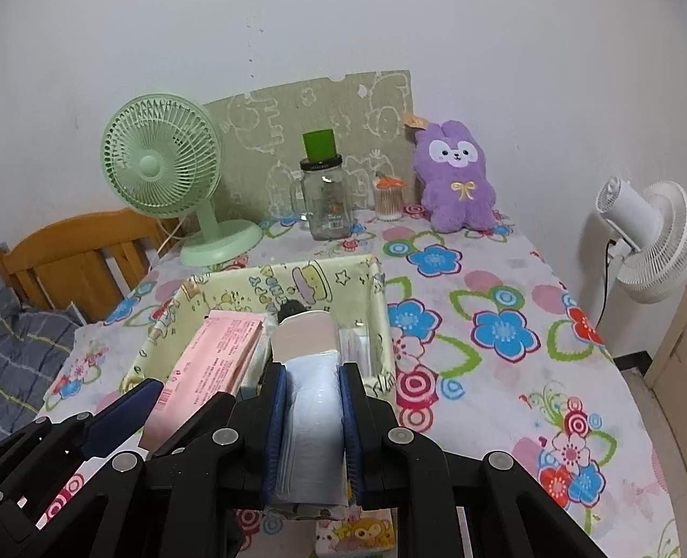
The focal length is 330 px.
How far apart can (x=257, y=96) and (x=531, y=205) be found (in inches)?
25.22

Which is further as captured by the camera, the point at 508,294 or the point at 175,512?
the point at 508,294

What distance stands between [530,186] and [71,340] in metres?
1.28

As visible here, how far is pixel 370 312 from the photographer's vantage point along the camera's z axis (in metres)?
0.27

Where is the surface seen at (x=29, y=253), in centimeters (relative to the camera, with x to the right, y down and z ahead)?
(-107.3, -10.3, 73.8)

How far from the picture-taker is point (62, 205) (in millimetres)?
678

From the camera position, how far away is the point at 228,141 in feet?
2.04

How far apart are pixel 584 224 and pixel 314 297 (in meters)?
0.76

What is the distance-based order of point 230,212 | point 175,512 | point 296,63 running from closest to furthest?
point 175,512
point 296,63
point 230,212

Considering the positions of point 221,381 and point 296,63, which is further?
point 296,63

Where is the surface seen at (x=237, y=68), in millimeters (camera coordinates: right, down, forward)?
(-199, -426, 535)

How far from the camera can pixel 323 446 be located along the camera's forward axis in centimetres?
9.2

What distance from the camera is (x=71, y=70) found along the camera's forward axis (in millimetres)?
477

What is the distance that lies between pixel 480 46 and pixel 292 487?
72.6 cm

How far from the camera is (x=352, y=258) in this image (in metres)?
0.31

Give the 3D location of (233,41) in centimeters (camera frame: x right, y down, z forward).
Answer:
(-20.2, -47.7, 50.1)

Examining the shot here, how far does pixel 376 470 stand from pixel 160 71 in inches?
30.66

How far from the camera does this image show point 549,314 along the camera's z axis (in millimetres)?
342

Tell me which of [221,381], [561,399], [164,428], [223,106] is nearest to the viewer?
[164,428]

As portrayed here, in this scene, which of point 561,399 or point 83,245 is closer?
point 561,399

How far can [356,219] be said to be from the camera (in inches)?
25.17

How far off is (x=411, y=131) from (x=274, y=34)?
1.097 ft

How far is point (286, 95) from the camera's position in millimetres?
569
